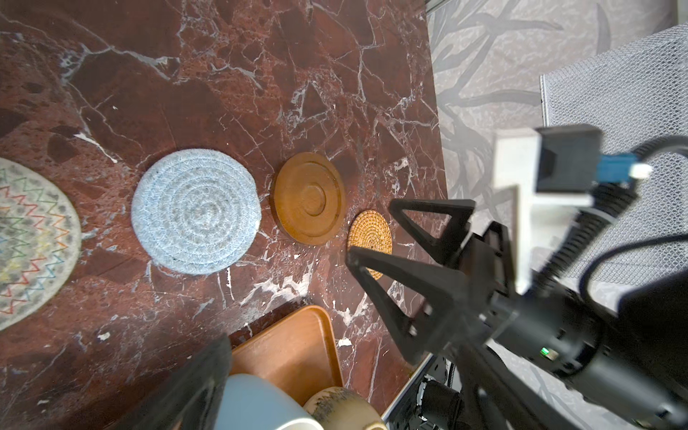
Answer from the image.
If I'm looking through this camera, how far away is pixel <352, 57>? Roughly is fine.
approximately 377 mm
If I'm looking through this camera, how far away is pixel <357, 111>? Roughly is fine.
approximately 381 mm
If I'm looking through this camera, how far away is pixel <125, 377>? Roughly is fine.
approximately 187 mm
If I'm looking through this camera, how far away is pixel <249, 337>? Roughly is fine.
approximately 253 mm
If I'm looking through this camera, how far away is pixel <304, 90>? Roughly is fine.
approximately 312 mm
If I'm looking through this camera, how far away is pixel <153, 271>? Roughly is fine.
approximately 201 mm
